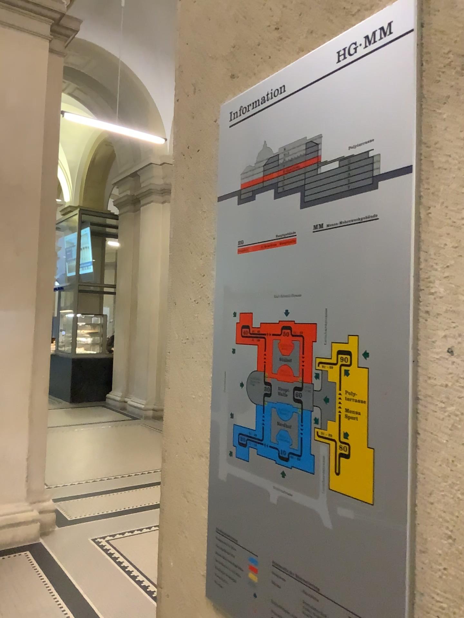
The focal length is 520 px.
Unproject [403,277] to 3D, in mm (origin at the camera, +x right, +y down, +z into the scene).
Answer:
(207, -30, 620)

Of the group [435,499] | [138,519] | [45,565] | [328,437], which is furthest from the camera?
[138,519]

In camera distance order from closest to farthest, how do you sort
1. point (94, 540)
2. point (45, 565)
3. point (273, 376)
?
point (273, 376)
point (45, 565)
point (94, 540)

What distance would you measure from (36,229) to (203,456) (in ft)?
11.4

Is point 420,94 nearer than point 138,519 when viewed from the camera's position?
Yes

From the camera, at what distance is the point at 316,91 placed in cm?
76

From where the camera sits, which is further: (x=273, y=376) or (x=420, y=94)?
(x=273, y=376)

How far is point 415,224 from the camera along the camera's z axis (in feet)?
2.03

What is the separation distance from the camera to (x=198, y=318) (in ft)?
3.32

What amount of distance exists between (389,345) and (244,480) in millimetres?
371

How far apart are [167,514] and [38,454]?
3.41 metres

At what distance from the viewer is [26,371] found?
3.95m

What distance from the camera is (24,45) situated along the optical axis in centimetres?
403

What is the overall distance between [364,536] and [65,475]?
4.66m

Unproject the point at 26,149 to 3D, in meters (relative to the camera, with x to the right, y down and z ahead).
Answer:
(-1.59, -1.19, 4.00)

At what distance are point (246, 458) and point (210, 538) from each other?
19 centimetres

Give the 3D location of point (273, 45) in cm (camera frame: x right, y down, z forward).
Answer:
(7, -43, 87)

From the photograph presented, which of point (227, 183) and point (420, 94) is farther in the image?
point (227, 183)

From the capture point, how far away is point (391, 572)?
2.00 ft

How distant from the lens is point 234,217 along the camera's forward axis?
91 cm

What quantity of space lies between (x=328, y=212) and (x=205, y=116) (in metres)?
0.43

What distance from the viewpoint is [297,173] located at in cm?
78

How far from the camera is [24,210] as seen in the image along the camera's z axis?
3965mm
